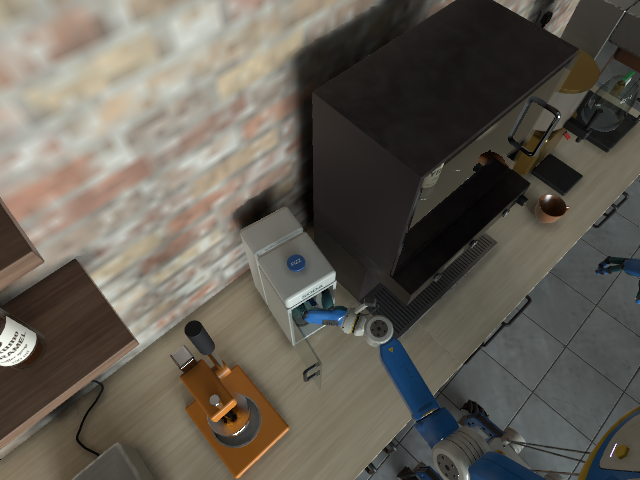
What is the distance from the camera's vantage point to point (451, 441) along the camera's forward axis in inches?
37.90

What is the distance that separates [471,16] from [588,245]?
2.016m

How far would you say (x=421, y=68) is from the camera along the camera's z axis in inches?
34.76

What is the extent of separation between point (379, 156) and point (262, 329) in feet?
2.400

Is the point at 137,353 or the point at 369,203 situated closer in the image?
the point at 369,203

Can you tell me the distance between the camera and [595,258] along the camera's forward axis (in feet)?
8.159

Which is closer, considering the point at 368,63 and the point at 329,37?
the point at 368,63

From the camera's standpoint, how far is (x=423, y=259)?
110.6cm

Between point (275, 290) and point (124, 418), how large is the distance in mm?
571

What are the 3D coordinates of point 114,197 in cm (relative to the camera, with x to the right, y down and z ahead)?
(-38.2, -7.9, 84.8)

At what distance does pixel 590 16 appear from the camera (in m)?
1.448

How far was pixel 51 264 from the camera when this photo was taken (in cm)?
85.0

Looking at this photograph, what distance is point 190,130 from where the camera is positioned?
0.869m

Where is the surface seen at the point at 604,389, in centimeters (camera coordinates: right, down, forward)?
(133.9, 70.4, 214.6)

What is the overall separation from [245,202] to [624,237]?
7.701 ft

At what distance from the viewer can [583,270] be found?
245.1 cm

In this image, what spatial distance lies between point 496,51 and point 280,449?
1.066m

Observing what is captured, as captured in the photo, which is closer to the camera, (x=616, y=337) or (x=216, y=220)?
(x=216, y=220)

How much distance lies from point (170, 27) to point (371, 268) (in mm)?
694

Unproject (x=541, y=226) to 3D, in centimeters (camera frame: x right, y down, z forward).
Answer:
(74.3, -4.5, 153.0)

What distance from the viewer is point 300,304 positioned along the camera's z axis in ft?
3.658

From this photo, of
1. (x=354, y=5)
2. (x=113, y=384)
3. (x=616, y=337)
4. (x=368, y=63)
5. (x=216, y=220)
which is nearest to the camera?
(x=368, y=63)

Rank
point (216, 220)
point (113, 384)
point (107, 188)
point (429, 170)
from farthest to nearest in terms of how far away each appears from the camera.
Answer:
point (113, 384) → point (216, 220) → point (107, 188) → point (429, 170)
